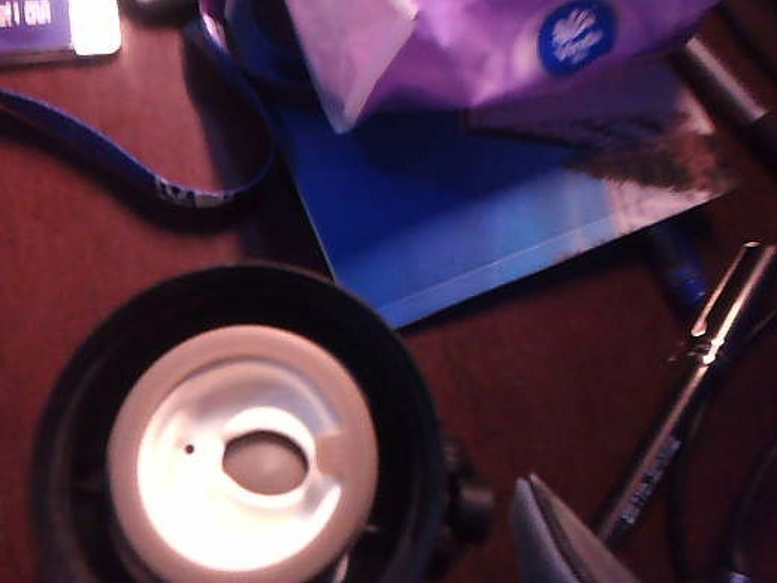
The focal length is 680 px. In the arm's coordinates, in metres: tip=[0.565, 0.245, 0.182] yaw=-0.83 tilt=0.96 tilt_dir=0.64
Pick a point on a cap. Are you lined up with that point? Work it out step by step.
Cap: pixel (244, 450)
Spot straight below the gripper: (253, 488)
Gap right in the image ≈ -0.002 m
Gap up in the image ≈ 0.006 m
Image right, in the arm's axes = (cos(yaw), sin(yaw)) = (cos(-0.83), sin(-0.83)) = (0.675, -0.738)
Image up, in the arm's axes = (-sin(yaw), cos(yaw)) = (0.738, 0.675)
Move = gap right · image right + gap up · image up = -0.002 · (0.675, -0.738) + 0.006 · (0.738, 0.675) = (0.003, 0.006) m
Goal = tip + move = (0.565, 0.245) + (0.003, 0.006) = (0.568, 0.251) m
Distance to move = √(0.003² + 0.006²) = 0.007 m
Lined up (within 0.02 m)? 0.007 < 0.02, so yes
